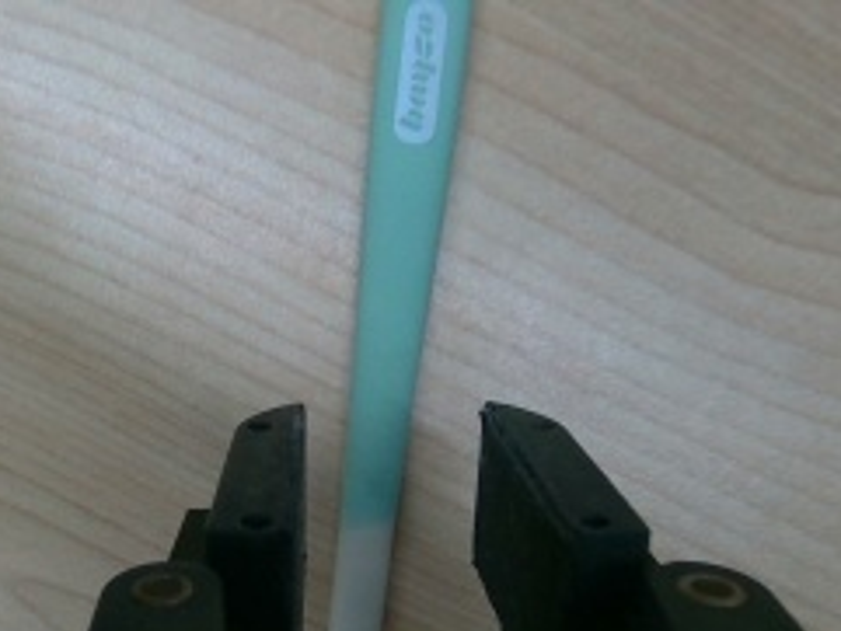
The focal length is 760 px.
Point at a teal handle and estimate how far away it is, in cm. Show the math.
Pixel: (385, 388)
Endpoints: (360, 257), (433, 265)
Size in pixels = √((433 − 360)² + (265 − 257)²) = 73 px
Physical size ≈ 1.3 cm
Depth = focal length × physical size ÷ size in pixels = 760 × 1.3 ÷ 73 = 13.5 cm
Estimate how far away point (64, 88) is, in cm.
13.6
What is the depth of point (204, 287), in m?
0.136
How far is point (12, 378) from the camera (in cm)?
13.7
